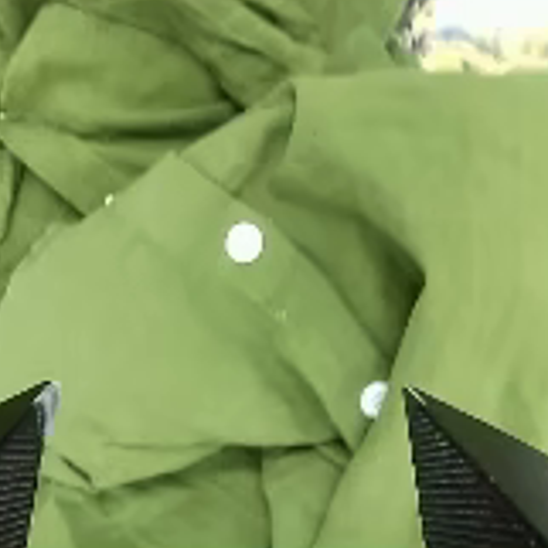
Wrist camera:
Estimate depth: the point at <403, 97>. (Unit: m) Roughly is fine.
0.28
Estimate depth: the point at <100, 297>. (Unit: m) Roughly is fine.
0.30
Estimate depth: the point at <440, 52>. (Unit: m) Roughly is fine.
0.36
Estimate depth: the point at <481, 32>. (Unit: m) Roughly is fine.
0.36
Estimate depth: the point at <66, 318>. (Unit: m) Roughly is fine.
0.30
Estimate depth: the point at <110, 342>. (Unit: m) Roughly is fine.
0.30
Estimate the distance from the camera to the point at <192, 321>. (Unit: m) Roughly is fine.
0.30
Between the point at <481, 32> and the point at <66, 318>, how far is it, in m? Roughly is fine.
0.22
